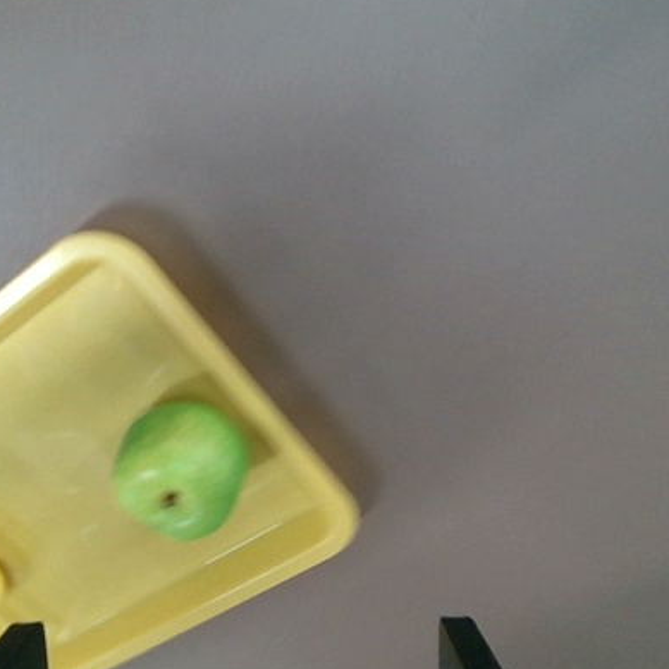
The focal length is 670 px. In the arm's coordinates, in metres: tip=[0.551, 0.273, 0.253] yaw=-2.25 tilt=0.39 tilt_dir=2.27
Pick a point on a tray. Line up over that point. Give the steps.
Tray: at (26, 406)
Spot straight below the gripper: (297, 283)
Gap right in the image ≈ -0.175 m
Gap up in the image ≈ -0.084 m
Image right, in the arm's axes = (cos(yaw), sin(yaw)) = (cos(-2.25), sin(-2.25)) = (-0.628, -0.778)
Image up, in the arm's axes = (-sin(yaw), cos(yaw)) = (0.778, -0.628)
Move = gap right * image right + gap up * image up = -0.175 * (-0.628, -0.778) + (-0.084) * (0.778, -0.628) = (0.045, 0.189) m
Goal = tip + move = (0.551, 0.273) + (0.045, 0.189) = (0.596, 0.462) m
Length of the move = sqrt(0.045^2 + 0.189^2) = 0.194 m
Lined up to begin with (within 0.02 m)? 0.194 >= 0.02, so no
